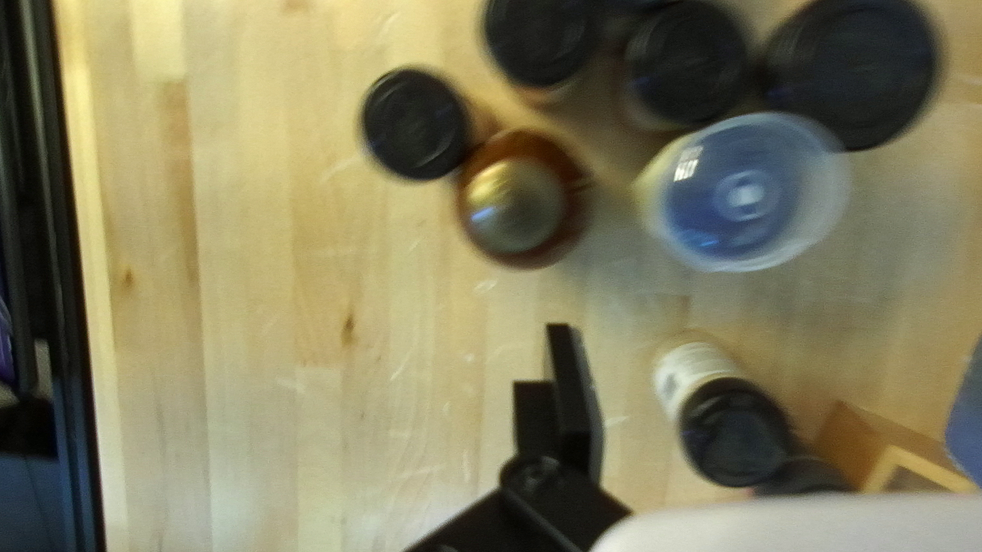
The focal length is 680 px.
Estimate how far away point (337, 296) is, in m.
0.396
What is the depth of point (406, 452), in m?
0.415
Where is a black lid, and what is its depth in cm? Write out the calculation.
Pixel: (854, 55)
Edge pixels: (767, 74), (934, 74)
Span in pixels = 934 - 767 = 167 px
Real span: about 5.4 cm
Distance = focal length * real span / span in pixels = 680 * 5.4 / 167 = 22.0 cm
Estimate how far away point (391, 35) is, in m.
0.360
